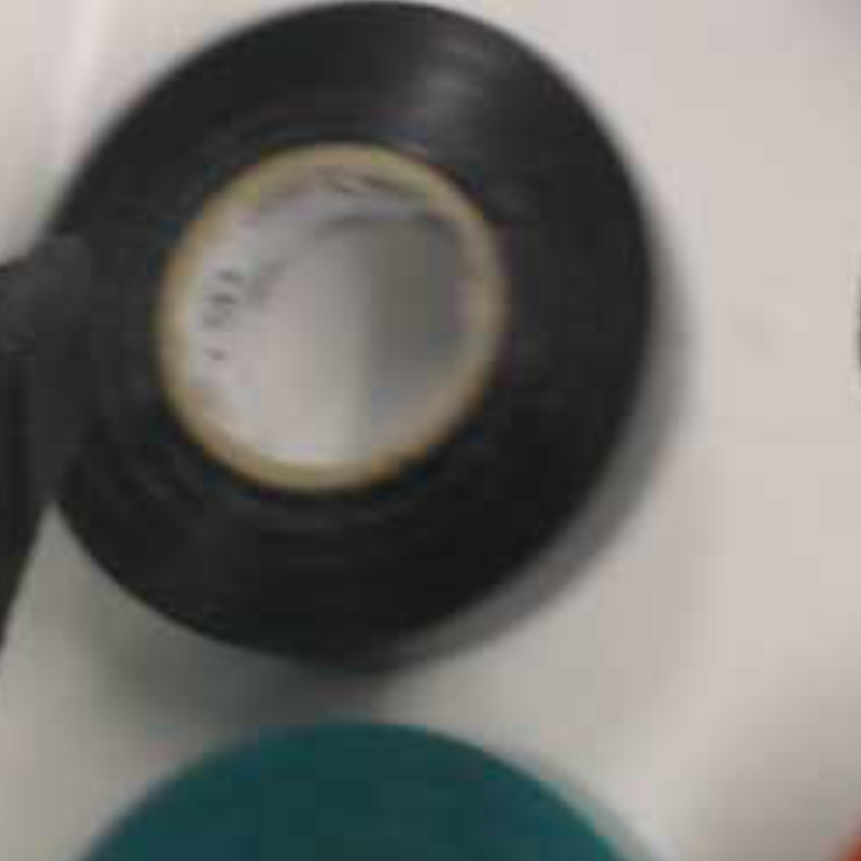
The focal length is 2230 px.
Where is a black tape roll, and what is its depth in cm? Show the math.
Pixel: (267, 554)
Endpoints: (350, 4), (358, 652)
Size in pixels = sqrt((358 - 350)^2 + (652 - 4)^2) = 648 px
Actual size ≈ 6.8 cm
Depth = focal length * actual size / size in pixels = 2230 * 6.8 / 648 = 23.4 cm
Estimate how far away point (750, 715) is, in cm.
22.9
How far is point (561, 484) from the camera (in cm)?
22.1
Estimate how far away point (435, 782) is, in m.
0.218
